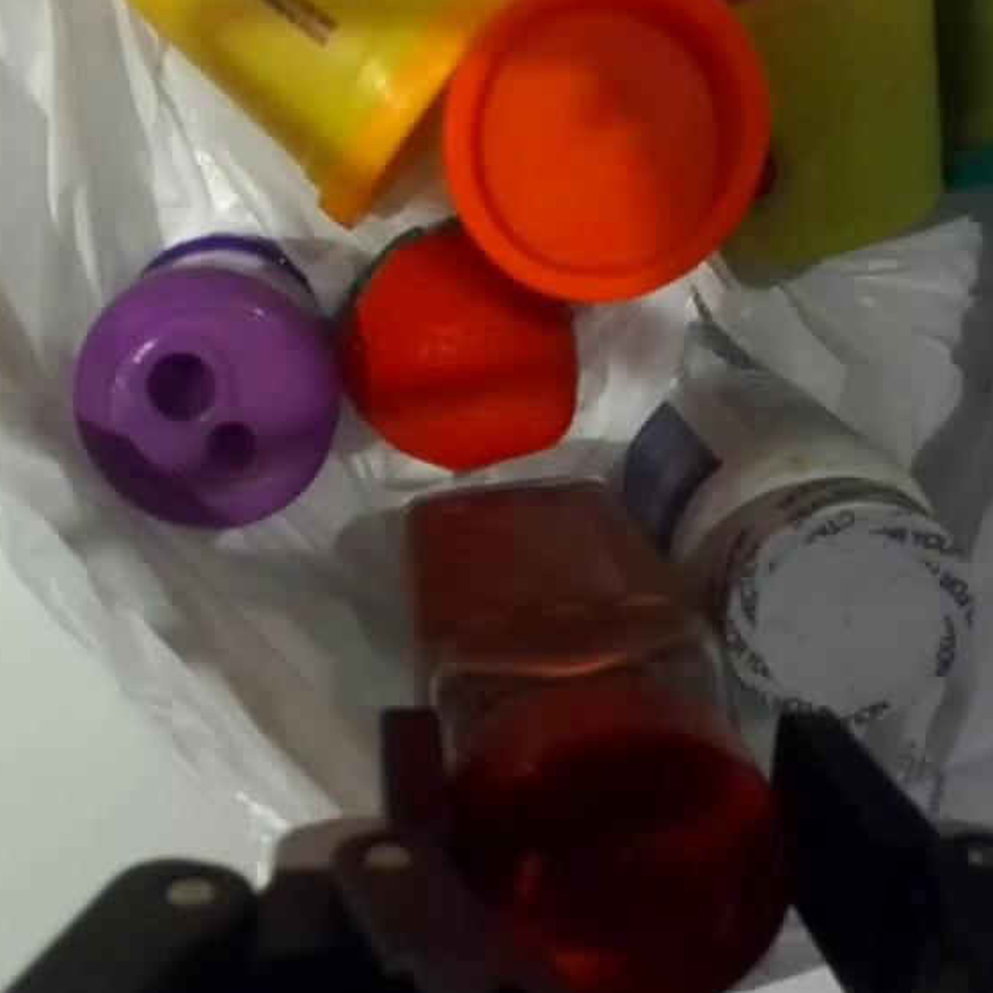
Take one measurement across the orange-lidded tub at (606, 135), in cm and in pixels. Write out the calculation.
Actual size ≈ 5.1 cm
Edge pixels: (443, 135), (768, 135)
Apparent size = 768 - 443 = 325 px
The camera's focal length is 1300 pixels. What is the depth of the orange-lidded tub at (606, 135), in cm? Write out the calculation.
Distance from the camera = focal length * actual size / apparent size = 1300 * 5.1 / 325 = 20.4 cm
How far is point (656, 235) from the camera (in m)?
0.214
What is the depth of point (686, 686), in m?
0.164
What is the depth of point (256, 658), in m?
0.219
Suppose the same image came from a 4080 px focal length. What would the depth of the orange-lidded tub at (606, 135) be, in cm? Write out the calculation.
Distance from the camera = focal length * actual size / apparent size = 4080 * 5.1 / 325 = 64.0 cm
